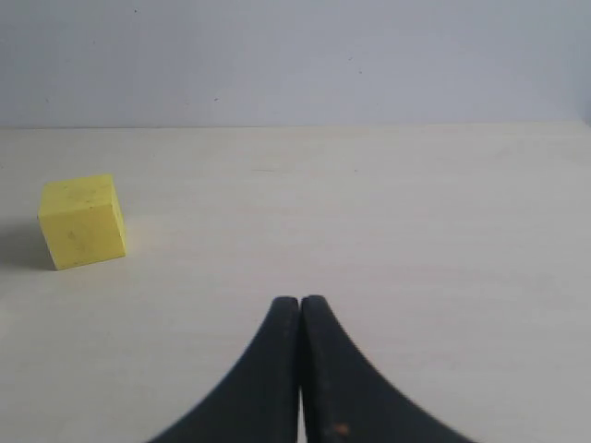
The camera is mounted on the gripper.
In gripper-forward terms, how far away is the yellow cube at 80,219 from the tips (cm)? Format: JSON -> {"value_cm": 27.0}
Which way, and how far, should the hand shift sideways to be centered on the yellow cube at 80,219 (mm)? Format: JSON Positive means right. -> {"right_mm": -184}
